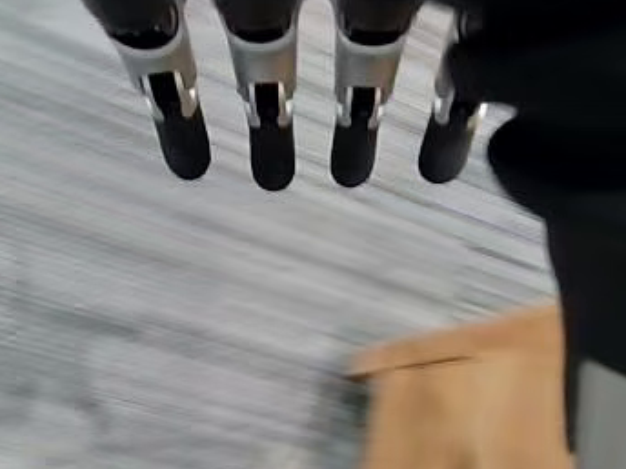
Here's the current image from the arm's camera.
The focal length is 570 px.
> What's the depth to point column 202, row 0?
72.7 centimeters.
> What's the depth to point column 321, row 208?
69.1 centimeters.
> What's the depth to point column 197, row 189?
65.0 centimeters.
> What's the depth to point column 106, row 331?
56.6 centimeters.
> What's the depth to point column 617, row 226?
8.4 centimeters.
> What's the depth to point column 439, row 317?
69.4 centimeters.
> What's the distance to point column 413, row 391 from the camera position?
56.3 centimeters.
> Point column 439, row 317 is how far from point column 413, row 391?
15.3 centimeters.
